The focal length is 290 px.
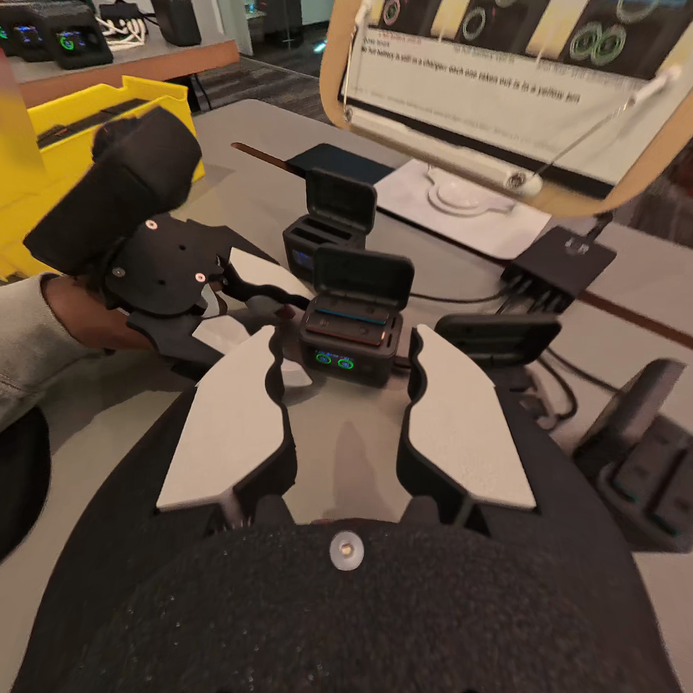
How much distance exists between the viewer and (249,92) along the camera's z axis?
2601mm

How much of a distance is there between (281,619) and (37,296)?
9.71 inches

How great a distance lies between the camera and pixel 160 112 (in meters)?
0.117

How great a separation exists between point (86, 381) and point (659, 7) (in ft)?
1.583

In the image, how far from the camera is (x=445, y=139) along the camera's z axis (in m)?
0.268

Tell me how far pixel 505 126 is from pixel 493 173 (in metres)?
0.040

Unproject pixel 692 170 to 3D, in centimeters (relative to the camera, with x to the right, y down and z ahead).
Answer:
(198.5, -101.2, 166.8)

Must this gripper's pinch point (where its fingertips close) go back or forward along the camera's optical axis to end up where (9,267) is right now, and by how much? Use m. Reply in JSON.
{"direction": "forward", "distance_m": 0.136}

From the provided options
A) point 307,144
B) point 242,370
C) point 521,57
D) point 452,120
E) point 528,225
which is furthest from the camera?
point 307,144

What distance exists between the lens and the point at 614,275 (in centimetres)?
32.6

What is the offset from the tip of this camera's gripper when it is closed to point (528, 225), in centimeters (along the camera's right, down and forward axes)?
(23.3, -14.7, 23.0)

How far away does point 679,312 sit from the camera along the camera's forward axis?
0.970ft

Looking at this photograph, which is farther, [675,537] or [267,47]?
[267,47]

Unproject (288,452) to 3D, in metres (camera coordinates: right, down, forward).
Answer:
(-0.015, 0.026, 0.073)

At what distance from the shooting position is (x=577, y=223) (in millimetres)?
382

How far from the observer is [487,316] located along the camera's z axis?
17.2cm

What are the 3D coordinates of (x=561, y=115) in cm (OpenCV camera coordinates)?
(16.1, -17.3, 21.8)

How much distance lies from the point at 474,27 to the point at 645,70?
0.423 ft

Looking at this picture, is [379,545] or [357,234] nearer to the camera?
[379,545]

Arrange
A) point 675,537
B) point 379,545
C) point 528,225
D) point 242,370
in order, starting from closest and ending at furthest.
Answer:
point 379,545
point 242,370
point 675,537
point 528,225

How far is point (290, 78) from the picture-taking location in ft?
9.389

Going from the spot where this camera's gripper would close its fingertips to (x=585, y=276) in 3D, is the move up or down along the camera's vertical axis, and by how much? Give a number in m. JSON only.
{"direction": "up", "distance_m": 0.060}

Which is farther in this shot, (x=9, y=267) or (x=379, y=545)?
(x=9, y=267)

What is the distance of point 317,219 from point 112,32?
0.624 m

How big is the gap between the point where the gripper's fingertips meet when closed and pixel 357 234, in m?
0.174

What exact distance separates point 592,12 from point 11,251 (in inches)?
19.93

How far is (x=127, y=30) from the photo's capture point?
0.529 metres
